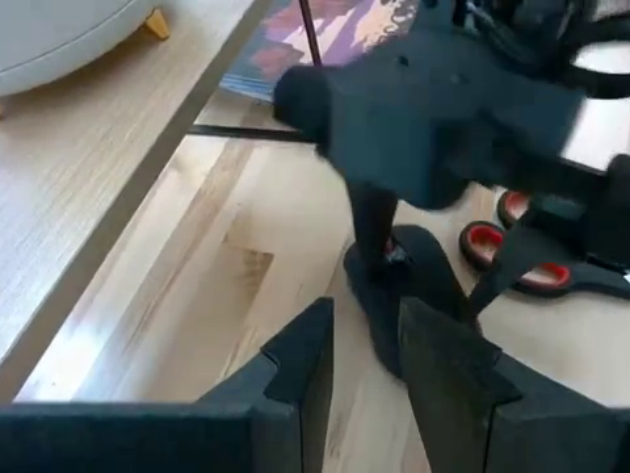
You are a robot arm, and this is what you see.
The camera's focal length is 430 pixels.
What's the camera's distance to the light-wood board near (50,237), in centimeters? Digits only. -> 15.3
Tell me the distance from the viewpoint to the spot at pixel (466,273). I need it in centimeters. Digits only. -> 26.7
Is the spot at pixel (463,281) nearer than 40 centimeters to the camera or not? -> Yes
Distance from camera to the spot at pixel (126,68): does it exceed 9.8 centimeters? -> Yes
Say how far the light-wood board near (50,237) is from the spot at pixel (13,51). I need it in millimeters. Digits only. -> 85
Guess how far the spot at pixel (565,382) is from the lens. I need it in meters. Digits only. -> 0.219
